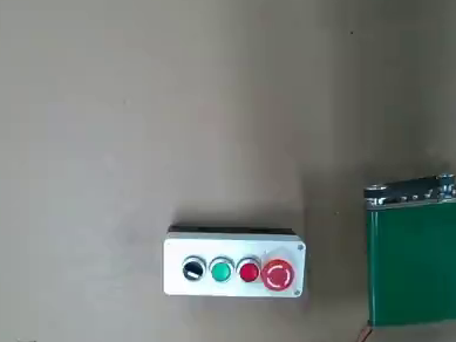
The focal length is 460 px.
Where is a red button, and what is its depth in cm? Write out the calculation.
Location: (277, 274)
Edges: (260, 275), (293, 275)
Size in pixels = 293 − 260 = 33 px
Physical size ≈ 3.8 cm
Depth = focal length × physical size / size in pixels = 460 × 3.8 / 33 = 53.0 cm
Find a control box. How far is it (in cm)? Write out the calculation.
Location: (210, 261)
Edges: (163, 260), (303, 264)
Size in pixels = √((303 − 163)² + (264 − 260)²) = 140 px
Physical size ≈ 17.0 cm
Depth = focal length × physical size / size in pixels = 460 × 17.0 / 140 = 55.9 cm
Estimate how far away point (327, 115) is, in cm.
58.5
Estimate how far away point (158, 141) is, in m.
0.59
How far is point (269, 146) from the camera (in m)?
0.59
